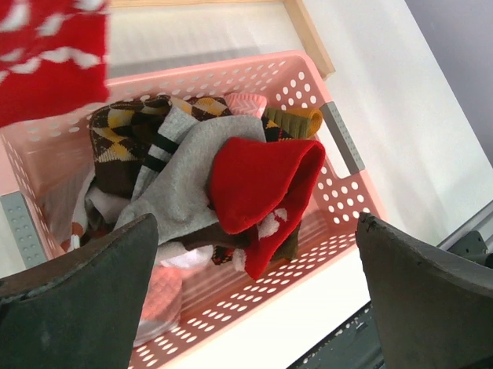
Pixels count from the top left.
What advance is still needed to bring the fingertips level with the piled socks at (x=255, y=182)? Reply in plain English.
Projected onto the approach axis, the distance from the fingertips to the piled socks comes to 7.7 centimetres.
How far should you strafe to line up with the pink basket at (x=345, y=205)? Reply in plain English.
Lining my fingers up with the pink basket takes a sideways move of 9.6 centimetres to the right.
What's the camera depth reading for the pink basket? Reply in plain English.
Measured from the camera, the pink basket is 37.4 centimetres away.
